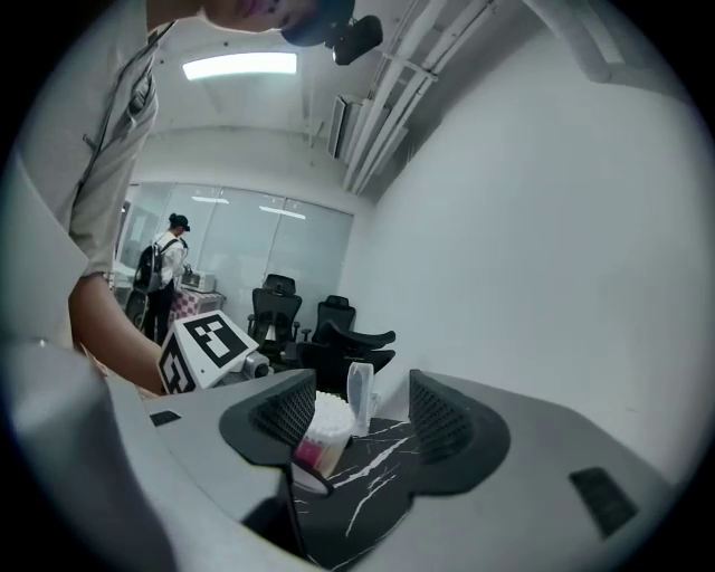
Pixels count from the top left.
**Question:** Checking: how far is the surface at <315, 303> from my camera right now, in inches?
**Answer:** It's roughly 98.2 inches from the lens.

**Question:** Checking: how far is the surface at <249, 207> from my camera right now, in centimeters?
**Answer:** 225.3 centimeters.

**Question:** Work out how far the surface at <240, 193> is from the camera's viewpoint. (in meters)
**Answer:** Maybe 2.205 meters.

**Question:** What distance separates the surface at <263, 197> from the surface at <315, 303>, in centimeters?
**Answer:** Estimated: 191.2 centimeters.

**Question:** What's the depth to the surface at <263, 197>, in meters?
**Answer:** The surface at <263, 197> sits about 2.303 meters away.

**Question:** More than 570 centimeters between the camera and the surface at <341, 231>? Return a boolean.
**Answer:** false

